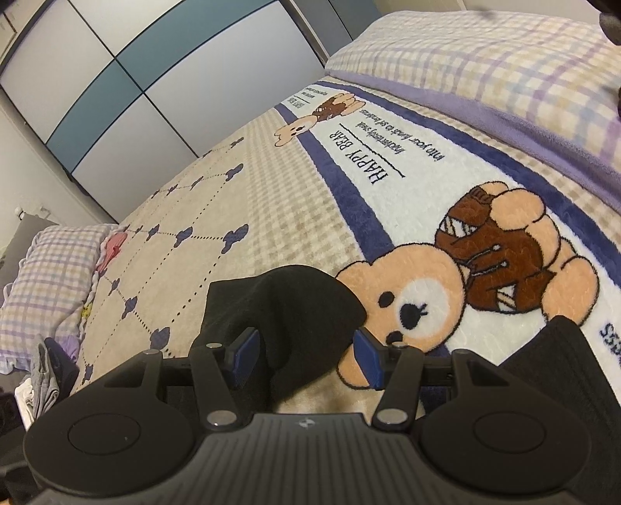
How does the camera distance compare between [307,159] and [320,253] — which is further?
[307,159]

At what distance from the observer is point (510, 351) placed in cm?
15.7

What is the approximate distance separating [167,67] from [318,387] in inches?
64.04

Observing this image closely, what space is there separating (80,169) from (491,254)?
2.042 metres

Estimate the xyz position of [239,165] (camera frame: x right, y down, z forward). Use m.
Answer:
(-0.173, -0.251, 0.702)

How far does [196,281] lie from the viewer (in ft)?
1.493

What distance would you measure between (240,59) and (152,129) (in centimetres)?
61.7

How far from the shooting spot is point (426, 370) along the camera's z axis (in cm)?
8.3

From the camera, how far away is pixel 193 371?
7.7 cm

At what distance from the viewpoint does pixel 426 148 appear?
348 mm

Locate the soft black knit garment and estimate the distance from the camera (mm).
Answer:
[287, 311], 235 mm

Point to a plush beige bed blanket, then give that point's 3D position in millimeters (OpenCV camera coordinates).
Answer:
[271, 218], at (-53, -69, 435)

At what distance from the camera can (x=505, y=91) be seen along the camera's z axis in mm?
243

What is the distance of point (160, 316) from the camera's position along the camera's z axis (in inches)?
17.50

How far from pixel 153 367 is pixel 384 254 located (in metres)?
0.239

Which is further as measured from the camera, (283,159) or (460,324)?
(283,159)

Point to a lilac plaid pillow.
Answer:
(50, 279)

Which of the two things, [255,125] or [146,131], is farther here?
[146,131]

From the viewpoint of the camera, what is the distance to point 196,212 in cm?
66.1

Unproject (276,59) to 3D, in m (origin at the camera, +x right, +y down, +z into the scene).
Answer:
(-0.160, -1.063, 1.231)
